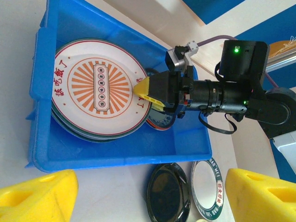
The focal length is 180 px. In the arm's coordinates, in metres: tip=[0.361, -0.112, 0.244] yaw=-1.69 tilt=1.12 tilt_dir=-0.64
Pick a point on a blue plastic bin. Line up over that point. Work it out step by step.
Blue plastic bin: at (115, 152)
Spot straight below the gripper: (29, 190)
Gap right in the picture ≈ 0.128 m
Gap up in the picture ≈ 0.070 m
Picture right, in the arm's axes = (cos(yaw), sin(yaw)) = (cos(-1.69), sin(-1.69)) = (-0.119, -0.993)
Picture up, in the arm's axes = (-sin(yaw), cos(yaw)) = (0.993, -0.119)
Move = gap right · picture right + gap up · picture up = 0.128 · (-0.119, -0.993) + 0.070 · (0.993, -0.119) = (0.054, -0.135) m
Goal = tip + move = (0.361, -0.112) + (0.054, -0.135) = (0.415, -0.247) m
Distance to move = √(0.054² + (-0.135)²) = 0.145 m
Already lined up (within 0.02 m)? 0.145 ≥ 0.02, so no
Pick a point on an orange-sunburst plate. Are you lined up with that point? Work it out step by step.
Orange-sunburst plate: at (99, 85)
Spot straight below the gripper: (29, 190)
Gap right in the picture ≈ 0.053 m
Gap up in the picture ≈ 0.163 m
Picture right, in the arm's axes = (cos(yaw), sin(yaw)) = (cos(-1.69), sin(-1.69)) = (-0.119, -0.993)
Picture up, in the arm's axes = (-sin(yaw), cos(yaw)) = (0.993, -0.119)
Move = gap right · picture right + gap up · picture up = 0.053 · (-0.119, -0.993) + 0.163 · (0.993, -0.119) = (0.156, -0.072) m
Goal = tip + move = (0.361, -0.112) + (0.156, -0.072) = (0.517, -0.184) m
Distance to move = √(0.156² + (-0.072)²) = 0.172 m
Lined up (within 0.02 m)? 0.172 ≥ 0.02, so no
